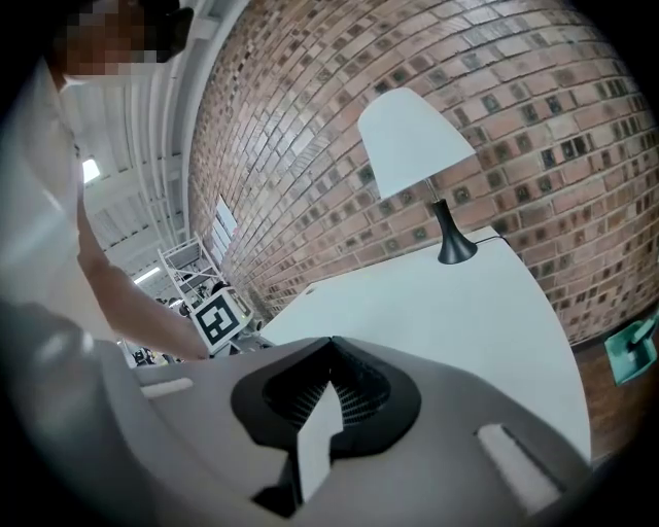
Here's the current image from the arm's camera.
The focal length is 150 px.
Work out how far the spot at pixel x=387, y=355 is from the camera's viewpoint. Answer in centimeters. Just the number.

7.6

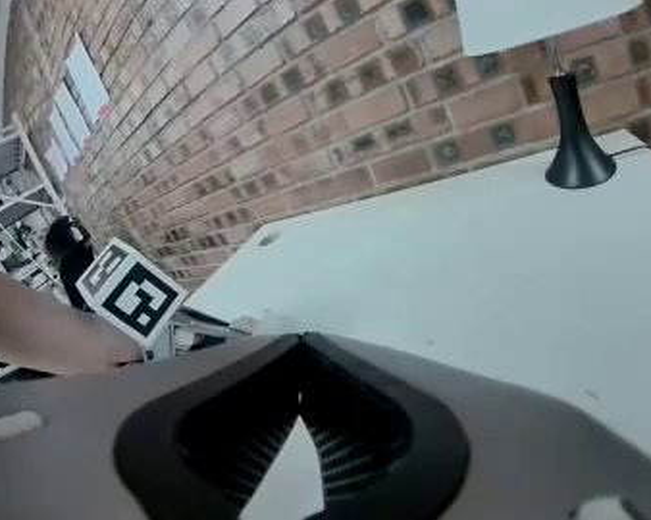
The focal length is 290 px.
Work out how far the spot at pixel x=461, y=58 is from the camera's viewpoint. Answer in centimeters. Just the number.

36.0

